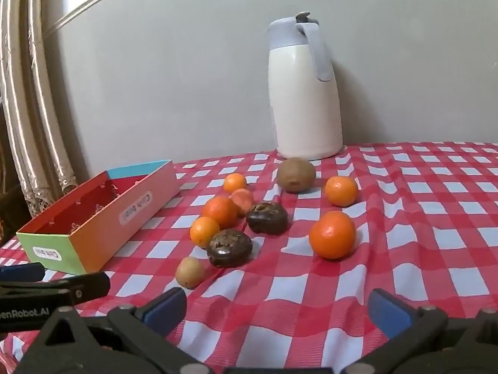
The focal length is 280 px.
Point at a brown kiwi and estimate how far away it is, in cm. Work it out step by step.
Position in the image: (296, 175)
Edges: (276, 176), (316, 176)
Span in the image = 316 - 276 = 40 px
Real span ≈ 5.1 cm
Distance from the camera = focal length · real span / span in the image = 280 · 5.1 / 40 = 35.7 cm
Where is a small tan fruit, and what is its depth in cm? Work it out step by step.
Position in the image: (190, 272)
Edges: (178, 264), (202, 281)
Span in the image = √((202 - 178)² + (281 - 264)²) = 29 px
Real span ≈ 2.4 cm
Distance from the camera = focal length · real span / span in the image = 280 · 2.4 / 29 = 23.2 cm
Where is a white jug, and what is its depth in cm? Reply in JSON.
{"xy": [304, 93], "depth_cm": 42.2}
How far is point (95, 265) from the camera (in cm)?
26.1
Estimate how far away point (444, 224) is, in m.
0.252
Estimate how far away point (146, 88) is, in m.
0.577
